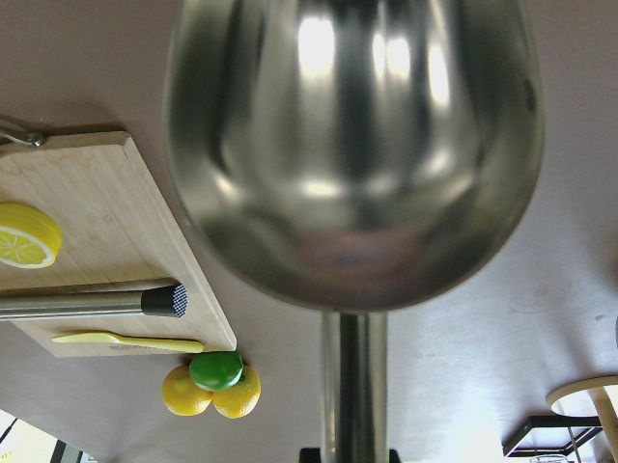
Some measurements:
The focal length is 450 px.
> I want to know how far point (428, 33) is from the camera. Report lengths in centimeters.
12.5 centimeters
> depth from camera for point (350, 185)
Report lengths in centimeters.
12.1 centimeters
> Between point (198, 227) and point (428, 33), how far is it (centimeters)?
8.7 centimeters
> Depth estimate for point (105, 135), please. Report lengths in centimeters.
31.1 centimeters
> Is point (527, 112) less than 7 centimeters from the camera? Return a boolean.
false
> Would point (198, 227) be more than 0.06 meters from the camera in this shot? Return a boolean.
true
